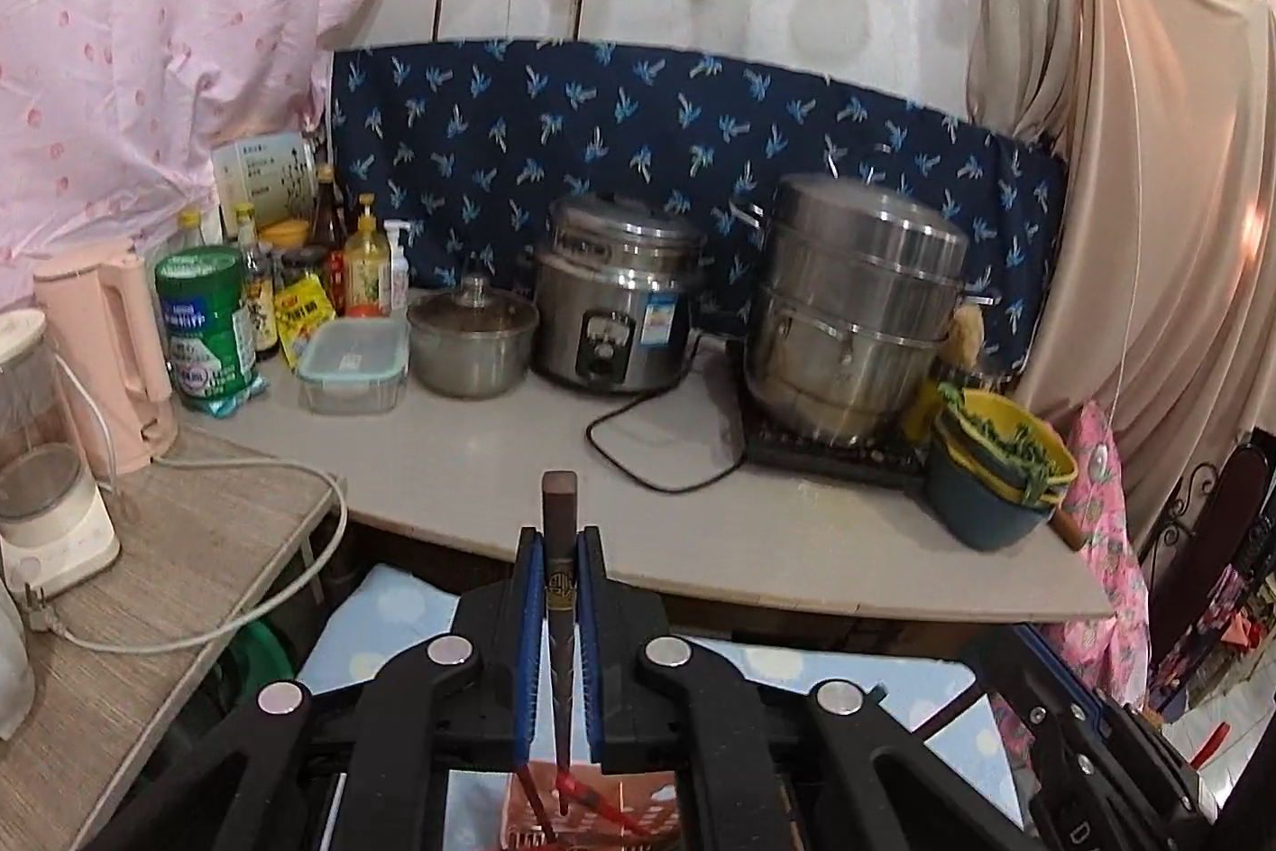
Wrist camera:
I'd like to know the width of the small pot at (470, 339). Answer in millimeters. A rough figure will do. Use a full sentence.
The breadth of the small pot at (470, 339) is about 172 mm.
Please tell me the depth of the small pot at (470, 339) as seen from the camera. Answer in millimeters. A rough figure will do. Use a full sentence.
Looking through the camera, the small pot at (470, 339) is about 723 mm away.
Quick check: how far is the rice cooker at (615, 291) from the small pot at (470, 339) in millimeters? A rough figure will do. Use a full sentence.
The estimated distance from the small pot at (470, 339) to the rice cooker at (615, 291) is 201 mm.
